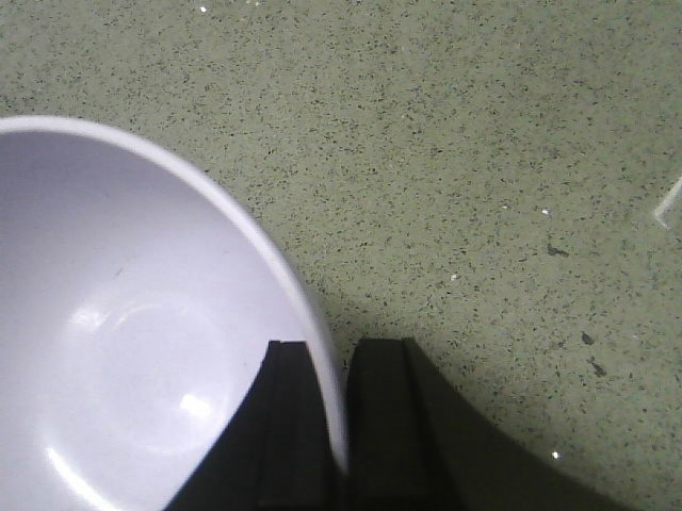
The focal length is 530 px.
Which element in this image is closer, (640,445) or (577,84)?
(640,445)

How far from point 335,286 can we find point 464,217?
95 millimetres

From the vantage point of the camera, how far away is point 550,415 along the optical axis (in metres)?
0.29

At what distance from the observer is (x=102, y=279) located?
0.491ft

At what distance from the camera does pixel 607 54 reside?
38.6cm

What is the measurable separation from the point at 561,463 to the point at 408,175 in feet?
0.63

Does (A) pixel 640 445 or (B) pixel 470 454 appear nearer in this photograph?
(B) pixel 470 454

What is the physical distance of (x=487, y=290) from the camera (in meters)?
0.32

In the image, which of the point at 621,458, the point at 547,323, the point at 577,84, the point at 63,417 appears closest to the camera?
the point at 63,417

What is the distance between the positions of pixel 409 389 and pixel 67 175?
0.09 m

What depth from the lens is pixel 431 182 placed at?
35.2cm

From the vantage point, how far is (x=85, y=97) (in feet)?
1.34

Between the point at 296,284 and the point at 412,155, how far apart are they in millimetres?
282

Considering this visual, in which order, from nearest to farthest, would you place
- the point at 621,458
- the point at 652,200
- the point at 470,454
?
the point at 470,454 → the point at 621,458 → the point at 652,200

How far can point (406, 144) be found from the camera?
367mm

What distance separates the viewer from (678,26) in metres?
0.39

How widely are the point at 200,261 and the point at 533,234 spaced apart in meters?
0.25

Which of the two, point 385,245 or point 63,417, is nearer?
point 63,417

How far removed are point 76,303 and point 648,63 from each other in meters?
0.40

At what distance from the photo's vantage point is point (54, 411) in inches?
5.88

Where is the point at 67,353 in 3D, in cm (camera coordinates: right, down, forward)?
(-7.8, 3.3, 15.3)

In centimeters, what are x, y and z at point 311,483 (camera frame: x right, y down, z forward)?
(-0.4, 3.3, 7.1)

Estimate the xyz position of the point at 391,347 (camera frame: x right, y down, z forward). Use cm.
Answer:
(1.1, 2.3, 11.0)
